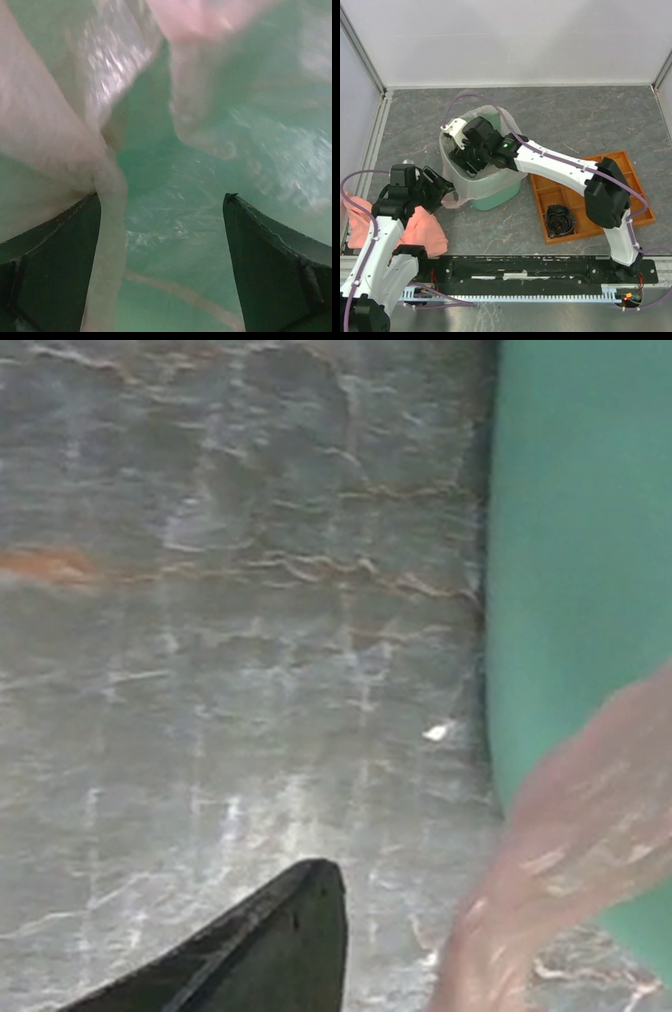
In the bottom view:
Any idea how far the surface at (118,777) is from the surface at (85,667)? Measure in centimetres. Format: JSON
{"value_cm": 2.1}
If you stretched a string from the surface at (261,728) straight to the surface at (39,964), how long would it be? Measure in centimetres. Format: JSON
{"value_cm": 5.6}
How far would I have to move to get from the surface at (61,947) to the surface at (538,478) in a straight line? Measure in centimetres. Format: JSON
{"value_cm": 11.9}
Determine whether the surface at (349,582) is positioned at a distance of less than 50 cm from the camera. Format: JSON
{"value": true}
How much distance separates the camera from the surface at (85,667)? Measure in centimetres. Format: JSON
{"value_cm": 20.6}
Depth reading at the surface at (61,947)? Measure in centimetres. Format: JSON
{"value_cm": 22.4}
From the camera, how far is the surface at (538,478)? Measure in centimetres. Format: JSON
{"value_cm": 21.0}
